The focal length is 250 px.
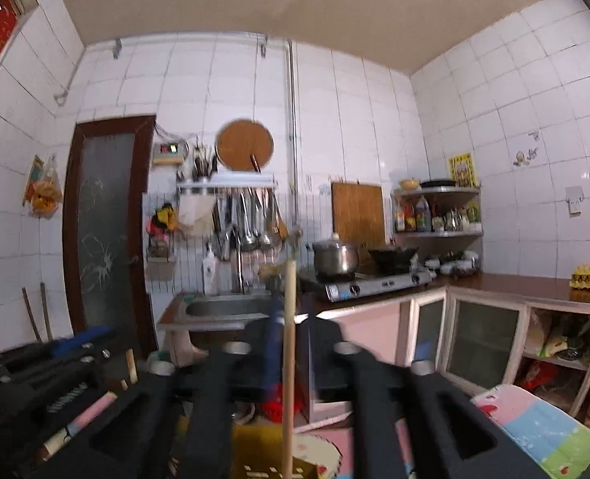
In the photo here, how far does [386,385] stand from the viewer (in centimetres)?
5.9

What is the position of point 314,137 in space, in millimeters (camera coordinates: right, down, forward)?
(138, -715, 1643)

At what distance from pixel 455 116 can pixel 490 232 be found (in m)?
1.02

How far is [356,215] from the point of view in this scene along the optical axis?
1.71 metres

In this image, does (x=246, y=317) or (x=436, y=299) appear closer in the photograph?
(x=246, y=317)

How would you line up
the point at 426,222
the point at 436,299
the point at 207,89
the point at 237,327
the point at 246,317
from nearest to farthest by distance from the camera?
the point at 237,327 < the point at 246,317 < the point at 436,299 < the point at 207,89 < the point at 426,222

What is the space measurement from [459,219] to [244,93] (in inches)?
70.10

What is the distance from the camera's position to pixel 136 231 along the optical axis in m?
1.27

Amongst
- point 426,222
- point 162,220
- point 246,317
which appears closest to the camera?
point 246,317

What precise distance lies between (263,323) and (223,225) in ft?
4.45

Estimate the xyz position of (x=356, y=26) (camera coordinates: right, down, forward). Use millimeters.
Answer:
(500, -1684, 1392)

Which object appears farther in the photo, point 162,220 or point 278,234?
point 278,234

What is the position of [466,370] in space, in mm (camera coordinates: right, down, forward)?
(1043, 801, 1092)

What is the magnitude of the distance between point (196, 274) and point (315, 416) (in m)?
1.04

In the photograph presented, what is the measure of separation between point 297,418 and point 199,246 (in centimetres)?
111.0

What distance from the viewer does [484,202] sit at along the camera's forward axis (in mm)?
1489

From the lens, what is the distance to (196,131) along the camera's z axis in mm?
1379

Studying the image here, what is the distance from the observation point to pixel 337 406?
1.12 meters

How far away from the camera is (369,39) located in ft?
5.04

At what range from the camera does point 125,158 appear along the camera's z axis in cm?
124.1

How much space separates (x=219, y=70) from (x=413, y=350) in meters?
2.20

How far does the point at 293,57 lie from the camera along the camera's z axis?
1575mm

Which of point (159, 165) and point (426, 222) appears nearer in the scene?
point (159, 165)
